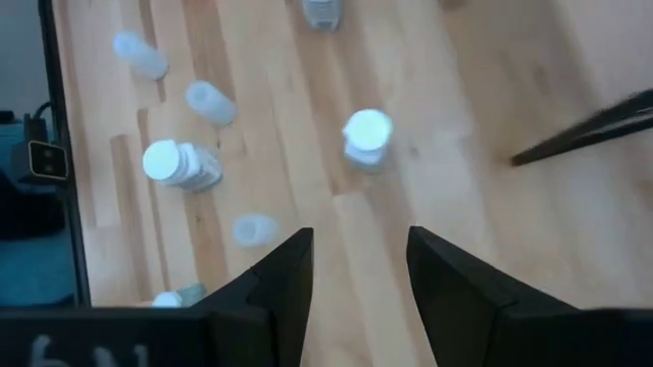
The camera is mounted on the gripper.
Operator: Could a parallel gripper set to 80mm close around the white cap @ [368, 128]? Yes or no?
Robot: Yes.
